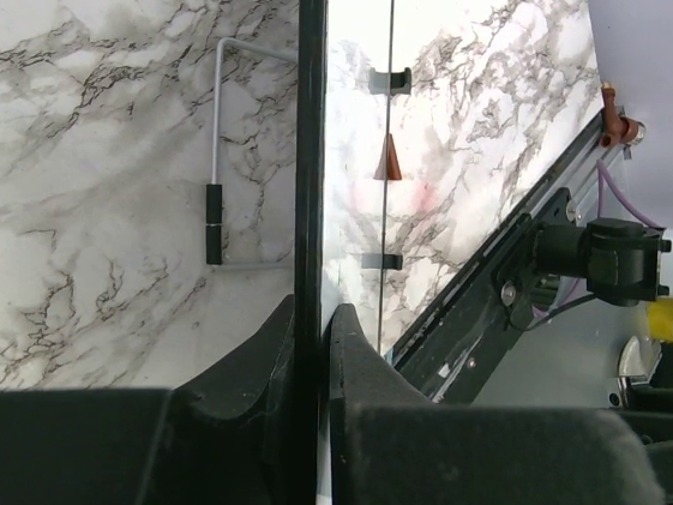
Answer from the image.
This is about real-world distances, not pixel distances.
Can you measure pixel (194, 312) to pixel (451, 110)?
31.9 centimetres
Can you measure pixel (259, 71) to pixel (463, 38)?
24.8 centimetres
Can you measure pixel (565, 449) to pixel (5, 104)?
29.1 centimetres
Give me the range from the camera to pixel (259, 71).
32.8 centimetres
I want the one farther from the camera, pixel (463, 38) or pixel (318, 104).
Pixel (463, 38)
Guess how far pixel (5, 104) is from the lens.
23.7 centimetres
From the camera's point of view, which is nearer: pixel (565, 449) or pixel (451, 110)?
Pixel (565, 449)
